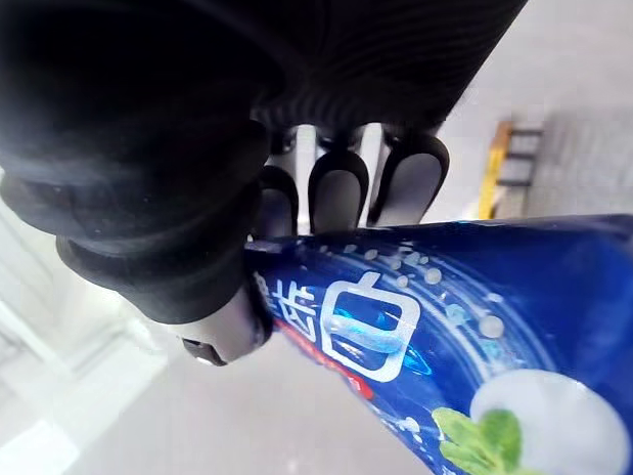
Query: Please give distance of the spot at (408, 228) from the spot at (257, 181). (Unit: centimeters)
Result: about 3.8 centimeters
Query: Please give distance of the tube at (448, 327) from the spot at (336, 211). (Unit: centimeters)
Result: about 6.7 centimeters
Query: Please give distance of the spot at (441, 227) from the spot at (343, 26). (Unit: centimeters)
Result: about 4.1 centimeters
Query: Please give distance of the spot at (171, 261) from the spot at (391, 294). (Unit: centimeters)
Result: about 4.6 centimeters
